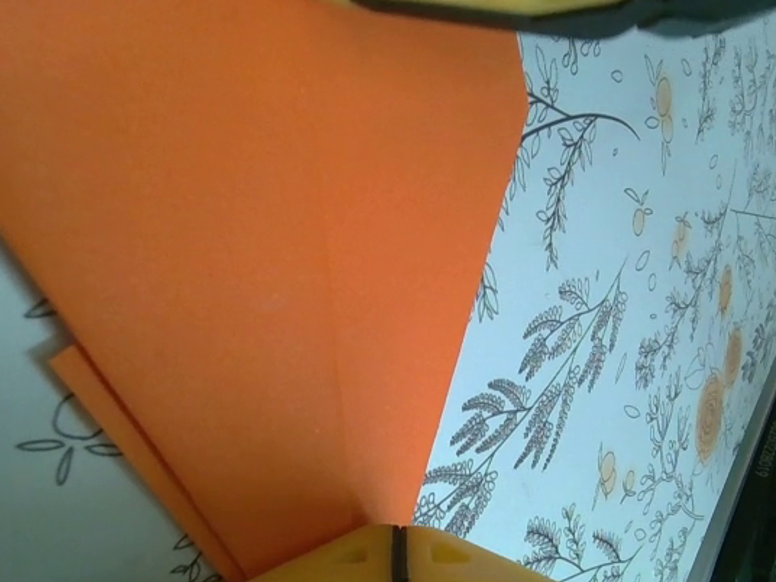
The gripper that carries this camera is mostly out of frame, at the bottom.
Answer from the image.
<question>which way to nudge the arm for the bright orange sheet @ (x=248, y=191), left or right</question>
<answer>Left.</answer>
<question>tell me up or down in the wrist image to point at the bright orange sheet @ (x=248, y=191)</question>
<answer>Up.</answer>
